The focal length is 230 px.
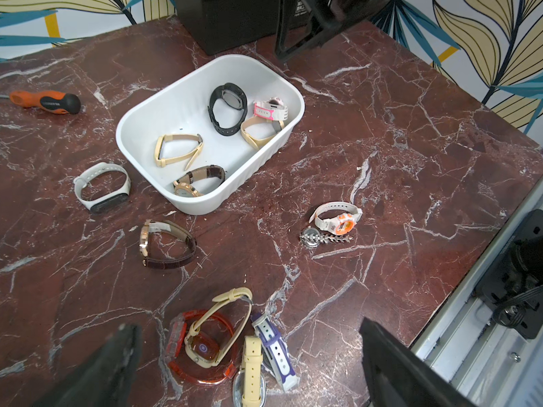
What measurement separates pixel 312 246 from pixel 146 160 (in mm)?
264

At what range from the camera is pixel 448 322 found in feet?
1.007

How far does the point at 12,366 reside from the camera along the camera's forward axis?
0.203 m

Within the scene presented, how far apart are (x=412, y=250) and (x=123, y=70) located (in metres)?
0.559

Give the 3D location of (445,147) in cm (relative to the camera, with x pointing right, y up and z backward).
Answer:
(31.2, 9.6, -44.6)

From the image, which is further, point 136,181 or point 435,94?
point 435,94

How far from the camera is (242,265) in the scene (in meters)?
0.289

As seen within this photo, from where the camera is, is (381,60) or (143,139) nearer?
(143,139)

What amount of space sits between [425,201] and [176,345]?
397 mm

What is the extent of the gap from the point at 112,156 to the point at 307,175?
0.982 feet

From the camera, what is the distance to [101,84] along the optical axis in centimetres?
37.2

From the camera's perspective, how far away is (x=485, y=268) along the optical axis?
1.145ft

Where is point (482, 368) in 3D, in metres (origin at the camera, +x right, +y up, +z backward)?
(0.242, -0.179, -0.289)

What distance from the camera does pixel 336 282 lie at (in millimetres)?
303

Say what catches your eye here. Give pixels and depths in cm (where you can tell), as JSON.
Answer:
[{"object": "white storage box", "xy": [207, 208]}, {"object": "silver metal watch", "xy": [316, 235], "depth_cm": 31.3}, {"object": "white-banded watch", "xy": [103, 187], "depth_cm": 29.7}, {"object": "brown-strapped watch", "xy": [165, 244], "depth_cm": 28.1}, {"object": "white-and-orange watch", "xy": [337, 218], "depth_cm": 31.0}]

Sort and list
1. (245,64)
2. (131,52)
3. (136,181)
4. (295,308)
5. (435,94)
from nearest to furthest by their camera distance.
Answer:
(295,308) → (136,181) → (245,64) → (131,52) → (435,94)

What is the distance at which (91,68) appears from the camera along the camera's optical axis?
38.3 centimetres

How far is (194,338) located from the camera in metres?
0.231
